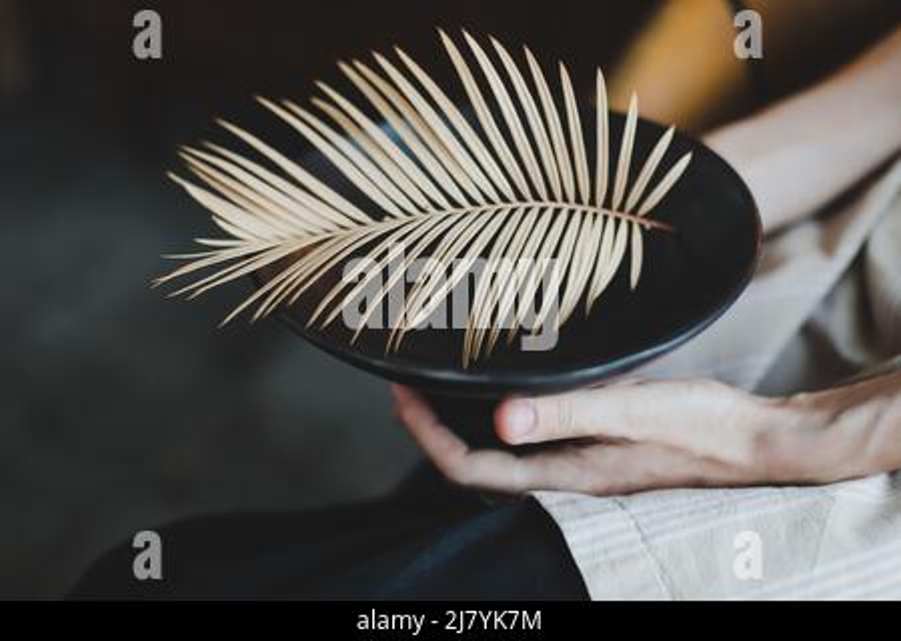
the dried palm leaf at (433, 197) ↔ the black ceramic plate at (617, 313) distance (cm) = 10
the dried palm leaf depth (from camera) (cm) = 67
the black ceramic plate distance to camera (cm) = 65
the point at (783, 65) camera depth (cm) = 86
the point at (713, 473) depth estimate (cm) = 69
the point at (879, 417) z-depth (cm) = 67
